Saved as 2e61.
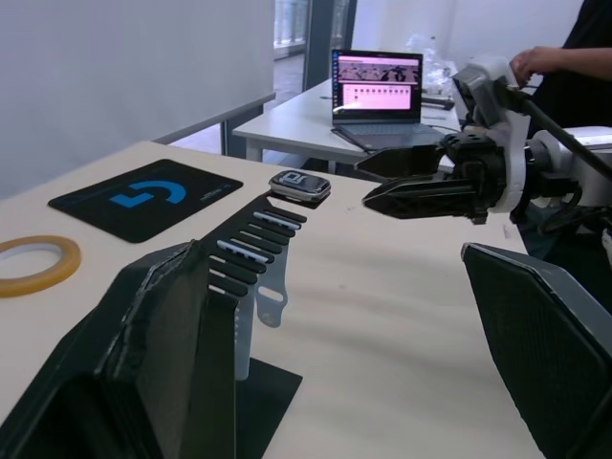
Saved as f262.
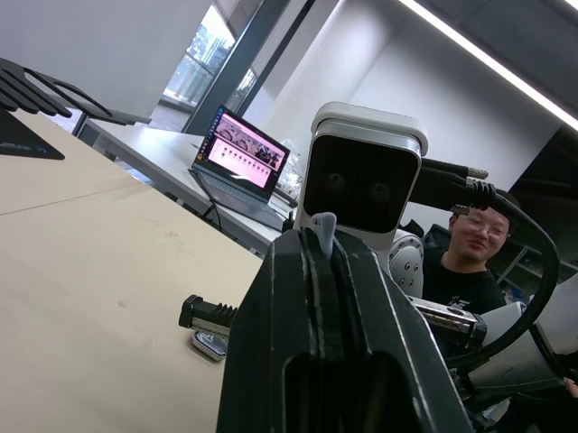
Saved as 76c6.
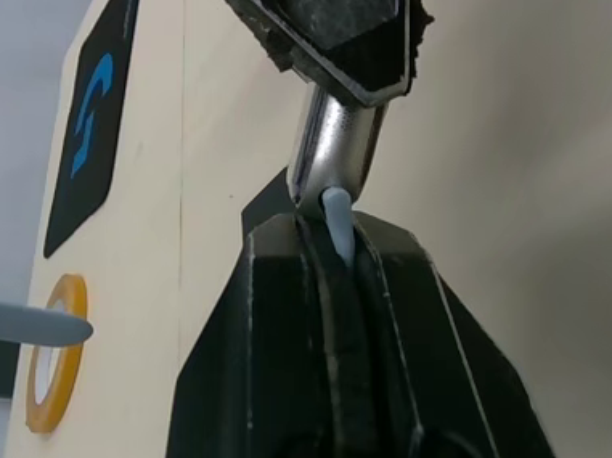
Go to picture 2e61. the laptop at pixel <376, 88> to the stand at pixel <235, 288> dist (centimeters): 116.6
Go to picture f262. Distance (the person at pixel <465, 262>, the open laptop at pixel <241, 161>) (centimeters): 76.8
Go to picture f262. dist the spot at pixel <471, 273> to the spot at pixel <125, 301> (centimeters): 92.7
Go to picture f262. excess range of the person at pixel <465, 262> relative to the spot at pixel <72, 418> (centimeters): 75.4
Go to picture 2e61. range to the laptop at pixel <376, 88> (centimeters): 120.2
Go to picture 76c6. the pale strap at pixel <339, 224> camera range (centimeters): 8.0
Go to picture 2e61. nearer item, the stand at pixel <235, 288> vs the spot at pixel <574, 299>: spot at pixel <574, 299>
